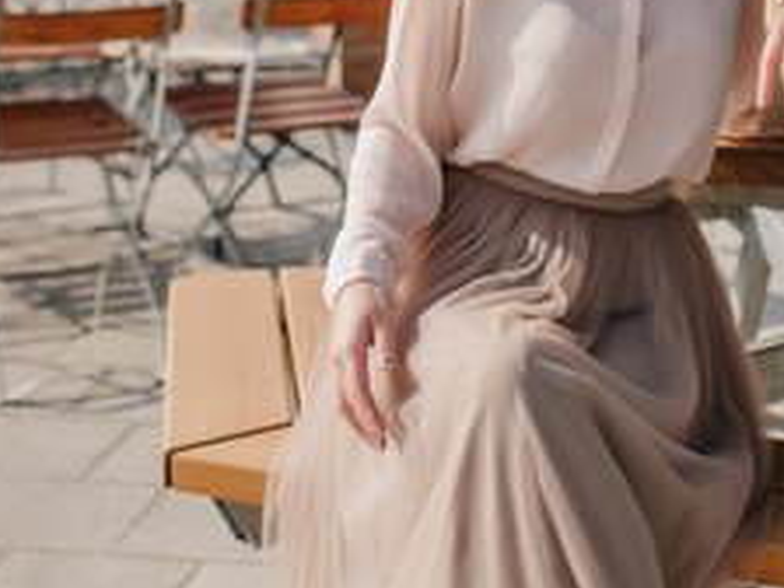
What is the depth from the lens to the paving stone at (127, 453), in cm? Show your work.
Opposite edges: (138, 422), (138, 486)
Physical size parallel to the image plane ≈ 14.0 cm
Size in the image = 486 - 422 = 64 px
Focal length ≈ 1910 px
Distance from the camera = focal length · physical size / size in the image = 1910 · 14.0 / 64 = 417.8 cm
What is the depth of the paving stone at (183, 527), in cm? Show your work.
Opposite edges: (130, 523), (258, 543)
Physical size parallel to the image plane ≈ 25.7 cm
Size in the image = √((258 - 130)² + (543 - 523)²) = 130 px
Distance from the camera = focal length · physical size / size in the image = 1910 · 25.7 / 130 = 377.6 cm
